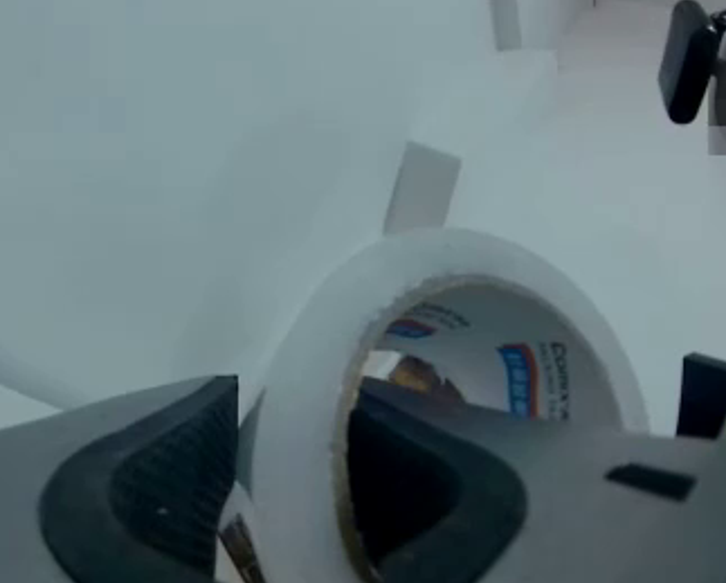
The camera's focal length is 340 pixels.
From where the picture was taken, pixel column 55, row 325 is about 42 cm away.
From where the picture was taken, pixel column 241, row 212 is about 56 cm away.
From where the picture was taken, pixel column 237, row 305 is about 68 cm away.
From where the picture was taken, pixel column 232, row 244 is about 59 cm away.
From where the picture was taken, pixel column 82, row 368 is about 49 cm away.
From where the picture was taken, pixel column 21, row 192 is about 29 cm away.
